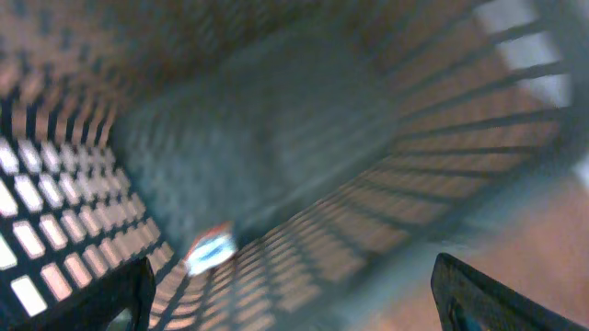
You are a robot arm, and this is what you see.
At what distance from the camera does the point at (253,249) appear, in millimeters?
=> 354 mm.
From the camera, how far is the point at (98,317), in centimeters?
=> 7.0 cm.
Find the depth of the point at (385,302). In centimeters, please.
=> 19.5 cm.
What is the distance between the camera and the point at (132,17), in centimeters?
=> 23.7 cm.
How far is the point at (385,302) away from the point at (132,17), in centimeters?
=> 28.6 cm.
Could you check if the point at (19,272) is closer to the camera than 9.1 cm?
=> Nope.
